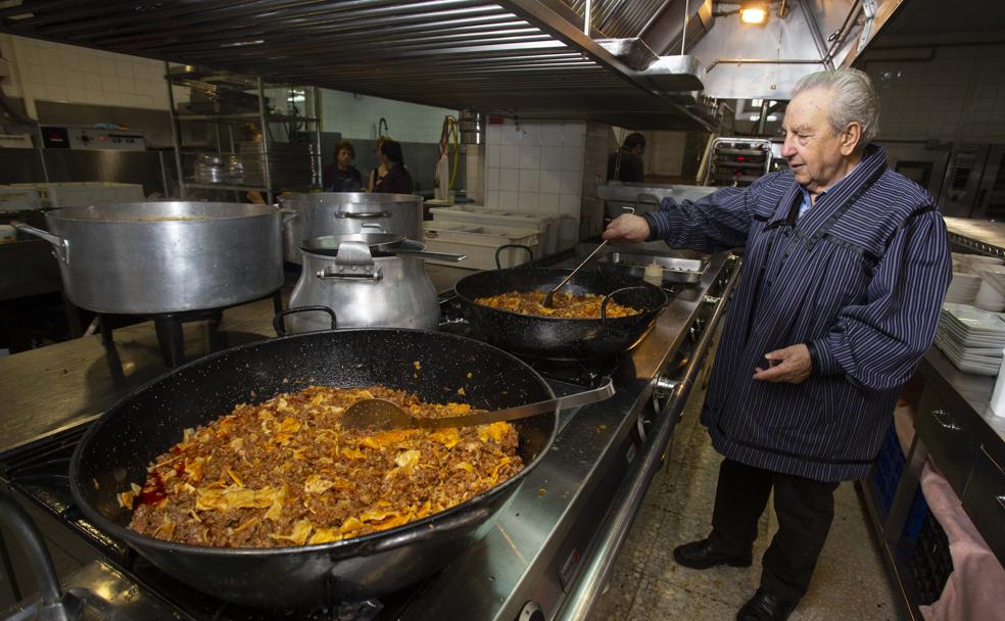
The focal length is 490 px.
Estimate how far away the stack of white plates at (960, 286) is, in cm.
210.5
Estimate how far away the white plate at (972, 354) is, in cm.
169.7
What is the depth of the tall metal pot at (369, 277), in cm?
104.5
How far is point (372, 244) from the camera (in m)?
1.073
